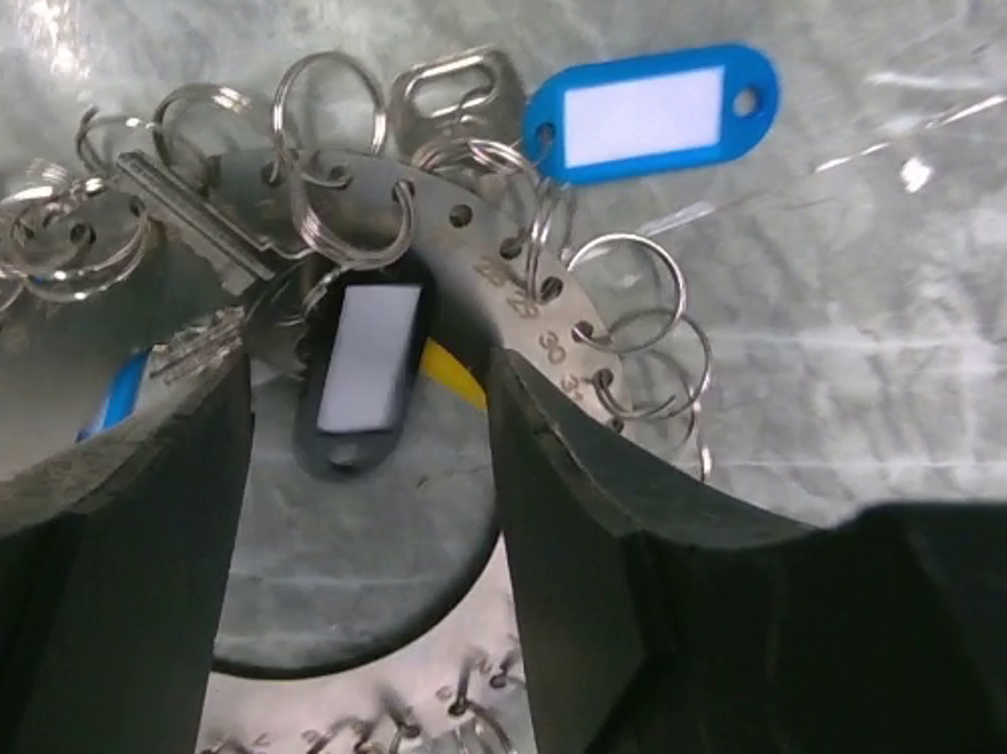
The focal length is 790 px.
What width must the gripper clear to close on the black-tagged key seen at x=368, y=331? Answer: 2.2 cm
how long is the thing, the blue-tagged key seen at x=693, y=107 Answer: It comes to about 4.7 cm.
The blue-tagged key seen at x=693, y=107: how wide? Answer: Roughly 2.1 cm.
